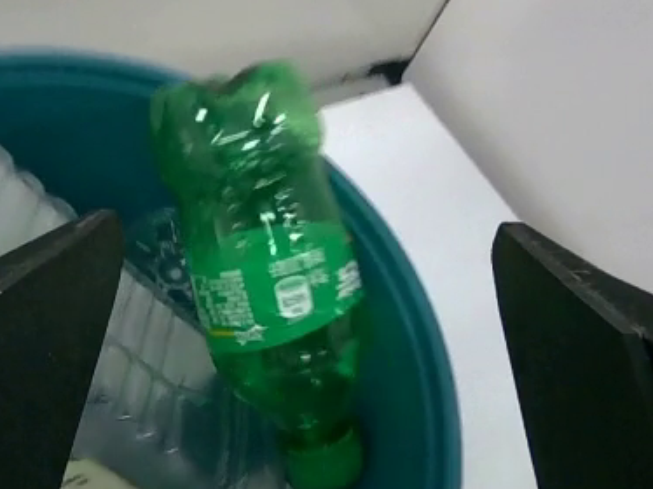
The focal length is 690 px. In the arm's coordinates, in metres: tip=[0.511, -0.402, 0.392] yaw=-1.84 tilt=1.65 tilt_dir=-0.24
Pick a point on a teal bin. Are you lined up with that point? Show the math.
Teal bin: pixel (70, 114)
Going straight down, the gripper lands at: (194, 433)
Gap right in the image: about -0.071 m
Gap up in the image: about 0.112 m
Image right, in the arm's axes = (cos(yaw), sin(yaw)) = (cos(-1.84), sin(-1.84)) = (-0.266, -0.964)
Image up, in the arm's axes = (-sin(yaw), cos(yaw)) = (0.964, -0.266)
Move = gap right * image right + gap up * image up = -0.071 * (-0.266, -0.964) + 0.112 * (0.964, -0.266) = (0.127, 0.039) m
New position = tip + move = (0.511, -0.402) + (0.127, 0.039) = (0.638, -0.363) m
Length of the move = sqrt(0.127^2 + 0.039^2) = 0.133 m
Lined up (within 0.02 m)? 0.133 >= 0.02, so no
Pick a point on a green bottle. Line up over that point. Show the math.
Green bottle: pixel (236, 142)
Going straight down, the gripper lands at: (194, 433)
Gap right in the image: about -0.010 m (as if seen from straight overhead; perspective puts the point's pixel right of the landing spot)
Gap up in the image: about 0.072 m
Image right, in the arm's axes = (cos(yaw), sin(yaw)) = (cos(-1.84), sin(-1.84)) = (-0.266, -0.964)
Image up, in the arm's axes = (-sin(yaw), cos(yaw)) = (0.964, -0.266)
Move = gap right * image right + gap up * image up = -0.010 * (-0.266, -0.964) + 0.072 * (0.964, -0.266) = (0.072, -0.010) m
New position = tip + move = (0.511, -0.402) + (0.072, -0.010) = (0.583, -0.412) m
Length of the move = sqrt(0.072^2 + (-0.010)^2) = 0.073 m
Already lined up (within 0.02 m)? 0.073 >= 0.02, so no
